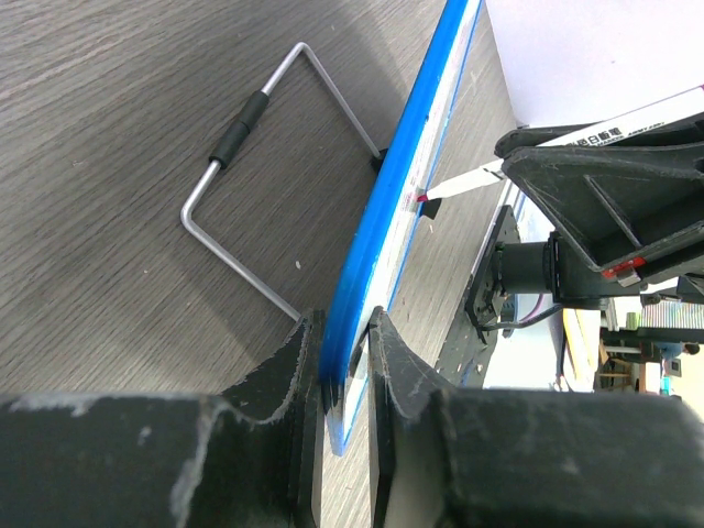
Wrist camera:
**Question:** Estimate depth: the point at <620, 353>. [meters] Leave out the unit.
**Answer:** 2.905

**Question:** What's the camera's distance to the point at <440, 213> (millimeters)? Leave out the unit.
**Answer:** 428

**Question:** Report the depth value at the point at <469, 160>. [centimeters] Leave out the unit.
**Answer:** 49.5

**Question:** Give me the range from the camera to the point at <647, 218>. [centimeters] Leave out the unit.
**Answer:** 20.7

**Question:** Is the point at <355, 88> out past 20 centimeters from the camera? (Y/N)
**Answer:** Y

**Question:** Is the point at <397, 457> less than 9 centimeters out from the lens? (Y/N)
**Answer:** Y

